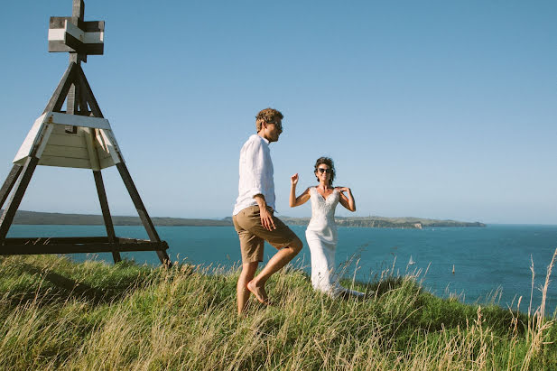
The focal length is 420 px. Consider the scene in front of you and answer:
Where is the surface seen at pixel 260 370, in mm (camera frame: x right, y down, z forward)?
(-146, 1501, 3420)

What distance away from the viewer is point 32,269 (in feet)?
20.9

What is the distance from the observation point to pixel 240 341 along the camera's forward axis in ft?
12.3

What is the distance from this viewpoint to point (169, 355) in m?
3.27

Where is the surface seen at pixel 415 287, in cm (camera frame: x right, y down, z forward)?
(221, 164, 678)

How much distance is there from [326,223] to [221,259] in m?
67.3

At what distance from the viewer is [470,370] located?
343 cm

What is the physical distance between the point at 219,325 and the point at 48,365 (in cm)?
143

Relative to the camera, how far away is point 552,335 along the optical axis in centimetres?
489

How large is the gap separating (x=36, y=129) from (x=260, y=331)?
14.1 feet

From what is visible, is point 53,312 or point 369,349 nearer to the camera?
point 369,349

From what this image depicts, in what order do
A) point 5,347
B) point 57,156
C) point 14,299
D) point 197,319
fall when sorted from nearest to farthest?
point 5,347 < point 197,319 < point 14,299 < point 57,156

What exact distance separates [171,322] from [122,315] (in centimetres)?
73

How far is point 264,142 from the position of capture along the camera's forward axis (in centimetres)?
446

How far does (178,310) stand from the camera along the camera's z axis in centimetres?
455

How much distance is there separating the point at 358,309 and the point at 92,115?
4844mm

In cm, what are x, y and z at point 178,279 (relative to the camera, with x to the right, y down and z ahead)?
(-124, 116, 520)

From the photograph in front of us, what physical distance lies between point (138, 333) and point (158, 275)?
2.42 m

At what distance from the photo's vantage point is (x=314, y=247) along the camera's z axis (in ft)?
21.9

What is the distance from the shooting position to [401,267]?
63.0m

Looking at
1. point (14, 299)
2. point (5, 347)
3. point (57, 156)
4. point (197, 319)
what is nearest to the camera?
point (5, 347)

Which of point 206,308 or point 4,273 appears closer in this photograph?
point 206,308

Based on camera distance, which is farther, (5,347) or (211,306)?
(211,306)
